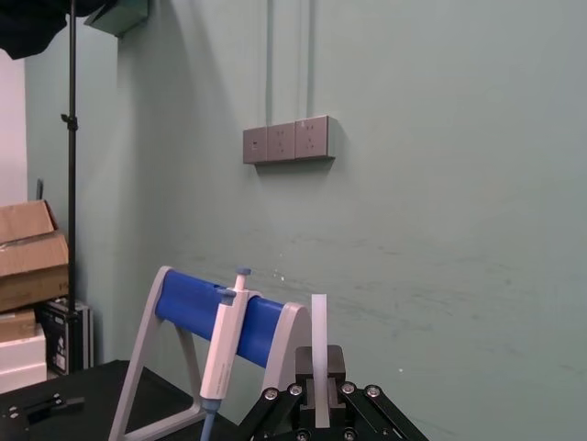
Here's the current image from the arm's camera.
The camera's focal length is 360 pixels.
Query: Give me the range from the camera to the spot at [157, 246]. Give it in m. Number only.
Result: 1.266
Query: Which is the more distant of the spot at [475, 77] and the spot at [276, 96]?
Result: spot at [276, 96]
Query: depth check: the spot at [304, 194] beyond the spot at [562, 225]? True or false?
Result: true
Query: What's the range from the camera to the spot at [468, 109]? Give it in m. Number only.
Result: 0.627
